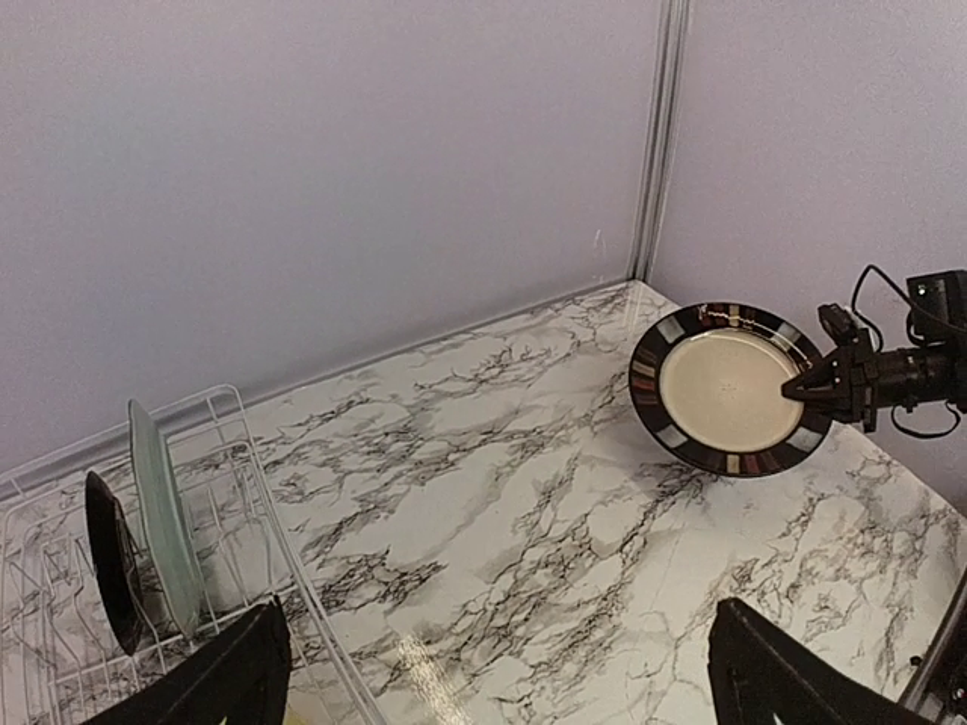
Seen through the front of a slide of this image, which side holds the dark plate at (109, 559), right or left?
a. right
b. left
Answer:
b
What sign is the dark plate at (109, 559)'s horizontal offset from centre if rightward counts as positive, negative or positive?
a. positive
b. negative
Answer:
b
